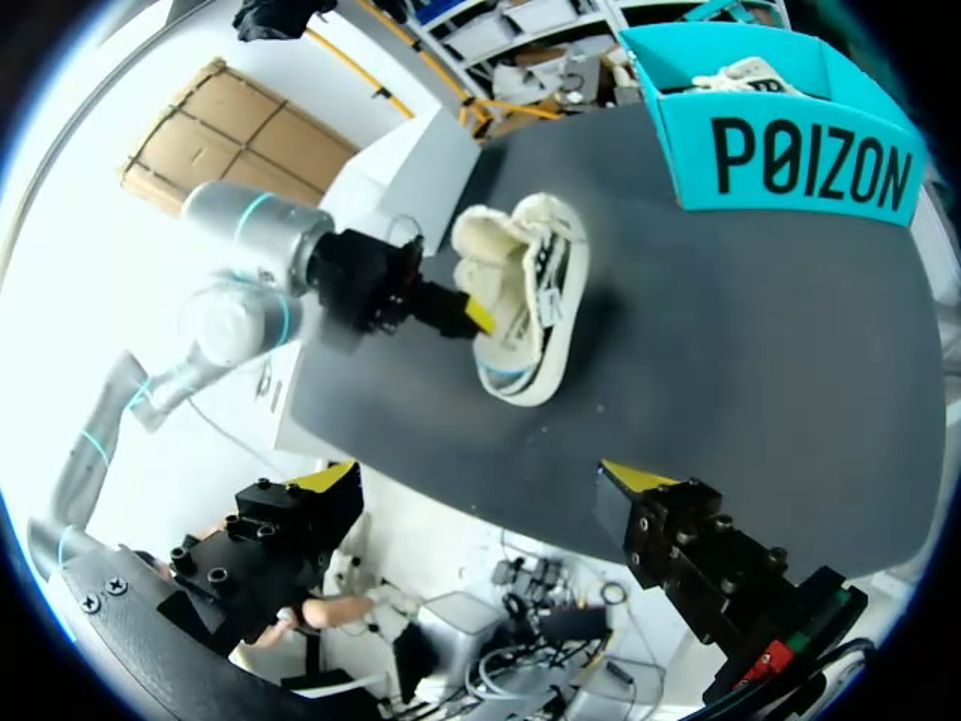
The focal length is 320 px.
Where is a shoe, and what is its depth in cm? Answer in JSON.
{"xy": [505, 256], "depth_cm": 33.9}
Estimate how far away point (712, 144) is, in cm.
19.0
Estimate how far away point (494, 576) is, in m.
0.844
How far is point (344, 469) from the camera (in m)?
0.098
